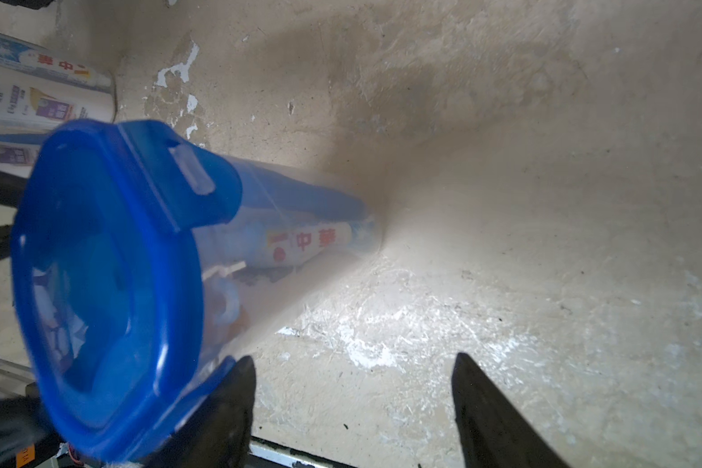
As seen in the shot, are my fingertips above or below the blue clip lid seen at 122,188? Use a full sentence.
The fingertips appear below the blue clip lid seen at 122,188 in the shot.

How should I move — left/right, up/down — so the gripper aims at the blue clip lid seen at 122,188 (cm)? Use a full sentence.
The horizontal and vertical correction to target the blue clip lid seen at 122,188 is 5.5 centimetres to the left and 5.8 centimetres up.

